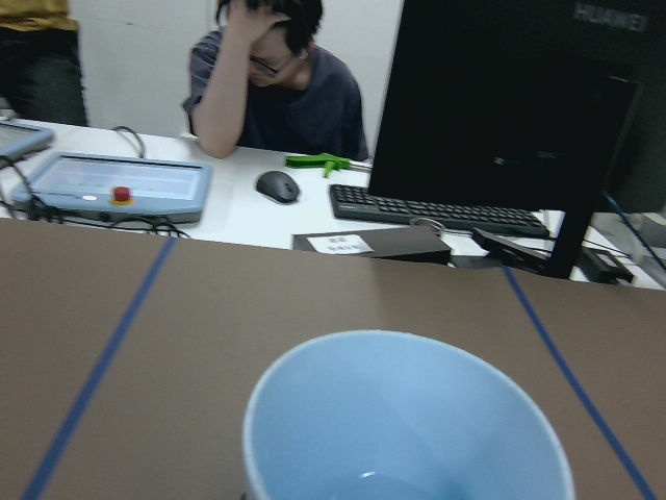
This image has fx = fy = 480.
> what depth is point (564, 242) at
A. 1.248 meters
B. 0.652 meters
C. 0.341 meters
B
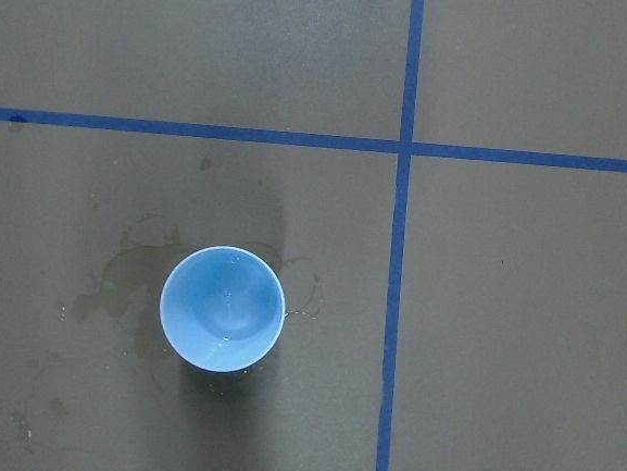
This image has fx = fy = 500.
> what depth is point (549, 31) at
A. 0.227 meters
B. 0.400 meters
B
